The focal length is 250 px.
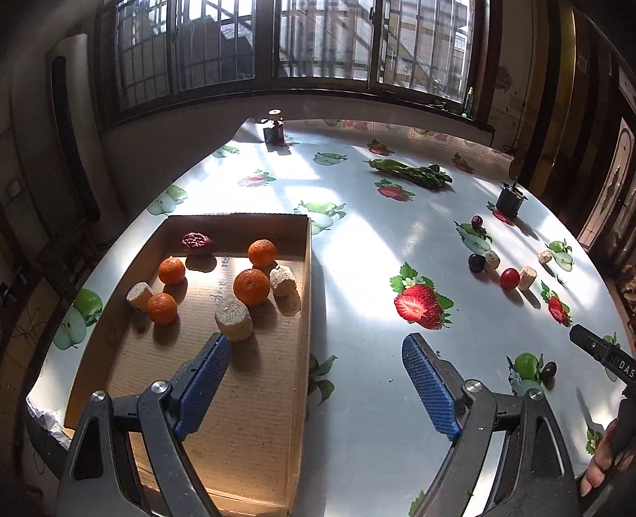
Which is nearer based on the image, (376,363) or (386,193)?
(376,363)

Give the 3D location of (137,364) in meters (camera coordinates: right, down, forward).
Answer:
(-0.174, 0.094, 0.176)

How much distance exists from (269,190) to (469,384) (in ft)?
1.351

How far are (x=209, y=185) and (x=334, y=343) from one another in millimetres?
391

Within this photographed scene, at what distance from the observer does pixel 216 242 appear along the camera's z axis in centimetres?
30.2

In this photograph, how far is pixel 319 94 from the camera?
1060 millimetres

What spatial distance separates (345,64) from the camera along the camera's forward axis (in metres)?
1.029

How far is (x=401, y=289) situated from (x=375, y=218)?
13.8 cm

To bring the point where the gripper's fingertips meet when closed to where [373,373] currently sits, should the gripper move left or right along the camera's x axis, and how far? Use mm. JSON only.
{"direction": "right", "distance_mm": 50}

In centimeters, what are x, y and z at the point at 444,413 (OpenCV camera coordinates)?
(4.4, 4.9, 6.4)

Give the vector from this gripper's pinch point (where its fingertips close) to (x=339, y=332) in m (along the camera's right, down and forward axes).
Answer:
(0.022, 0.026, 0.094)

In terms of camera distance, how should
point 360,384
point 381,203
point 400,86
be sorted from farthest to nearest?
1. point 400,86
2. point 381,203
3. point 360,384

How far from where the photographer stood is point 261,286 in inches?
8.84

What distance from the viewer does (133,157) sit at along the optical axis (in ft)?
4.221

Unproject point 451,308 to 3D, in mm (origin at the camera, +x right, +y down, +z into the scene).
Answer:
(154, 46, 247)

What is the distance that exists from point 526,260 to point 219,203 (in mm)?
549

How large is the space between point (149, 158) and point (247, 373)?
181.9 cm

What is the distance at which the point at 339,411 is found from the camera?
0.561 ft

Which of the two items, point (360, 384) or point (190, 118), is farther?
point (190, 118)

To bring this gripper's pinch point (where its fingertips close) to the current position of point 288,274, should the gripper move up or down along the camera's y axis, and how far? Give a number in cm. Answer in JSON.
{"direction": "up", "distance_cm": 2.8}

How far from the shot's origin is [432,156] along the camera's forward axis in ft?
2.032

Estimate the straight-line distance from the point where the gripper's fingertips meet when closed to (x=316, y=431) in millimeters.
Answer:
96

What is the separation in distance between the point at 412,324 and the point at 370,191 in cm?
27.4

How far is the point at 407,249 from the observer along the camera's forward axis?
31.3cm

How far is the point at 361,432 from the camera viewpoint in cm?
15.8

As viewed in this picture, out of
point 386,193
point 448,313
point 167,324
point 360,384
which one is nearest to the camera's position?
point 360,384

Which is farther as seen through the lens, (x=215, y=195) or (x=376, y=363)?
(x=215, y=195)
